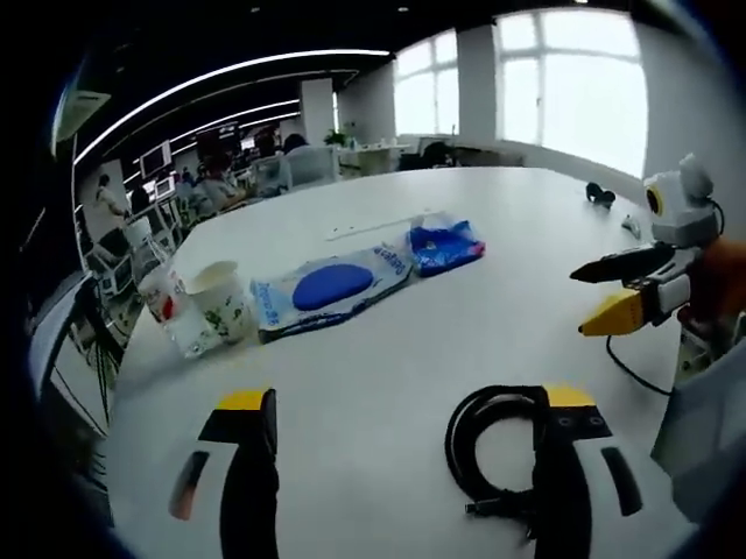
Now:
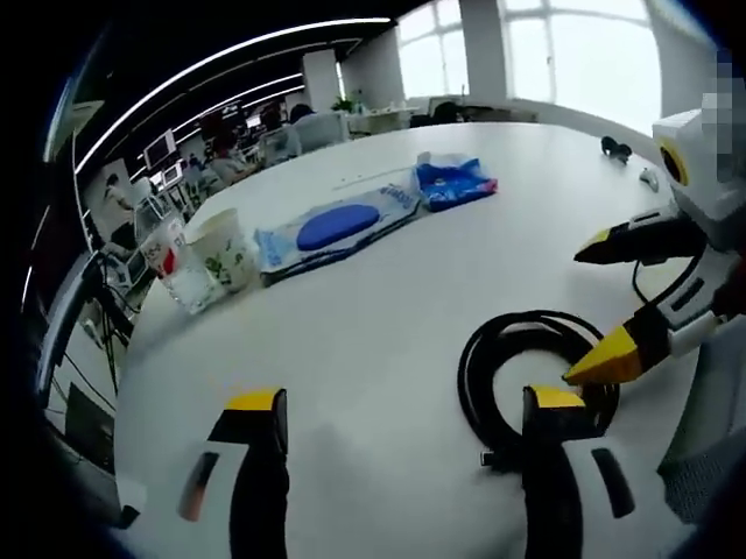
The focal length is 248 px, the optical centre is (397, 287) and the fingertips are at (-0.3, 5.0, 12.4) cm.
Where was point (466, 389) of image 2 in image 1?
[452, 449]
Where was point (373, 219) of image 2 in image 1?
[367, 282]
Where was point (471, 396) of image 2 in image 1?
[455, 455]
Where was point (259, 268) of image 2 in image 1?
[257, 324]
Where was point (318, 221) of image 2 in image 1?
[314, 279]
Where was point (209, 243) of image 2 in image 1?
[209, 297]
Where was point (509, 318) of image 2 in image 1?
[493, 390]
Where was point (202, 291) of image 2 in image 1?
[198, 337]
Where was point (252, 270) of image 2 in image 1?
[250, 325]
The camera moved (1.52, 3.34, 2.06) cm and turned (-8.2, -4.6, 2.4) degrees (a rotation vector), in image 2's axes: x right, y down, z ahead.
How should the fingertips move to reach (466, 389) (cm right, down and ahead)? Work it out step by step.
In image 1: (452, 449)
Lens distortion: too large to triangulate
Estimated depth: about 13.7 cm
Right of the camera: about 4.2 cm
Down from the camera: about 6.1 cm
From the fingertips = (right, down, depth) - fingertips = (4.2, 6.1, 13.7) - (-0.3, 5.0, 12.4) = (4.5, 1.1, 1.3) cm
Is that point where the fingertips would close? maybe
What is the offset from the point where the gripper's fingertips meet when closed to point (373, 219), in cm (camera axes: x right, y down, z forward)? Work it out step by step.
In image 1: (367, 282)
Lens distortion: too large to triangulate
Estimated depth: about 29.7 cm
Right of the camera: about -3.0 cm
Down from the camera: about -8.4 cm
From the fingertips = (right, down, depth) - fingertips = (-3.0, -8.4, 29.7) - (-0.3, 5.0, 12.4) = (-2.7, -13.4, 17.3) cm
Is that point where the fingertips would close? no
